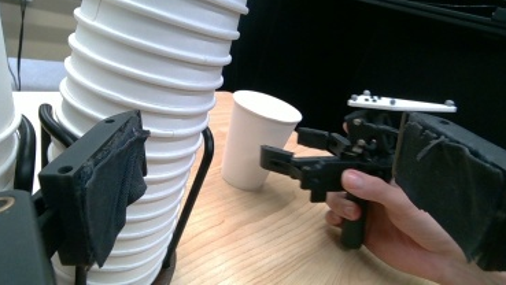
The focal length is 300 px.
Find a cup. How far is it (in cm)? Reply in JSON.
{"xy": [265, 119], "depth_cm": 33.6}
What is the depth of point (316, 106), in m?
1.36
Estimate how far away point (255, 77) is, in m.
1.61
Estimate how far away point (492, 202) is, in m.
0.07
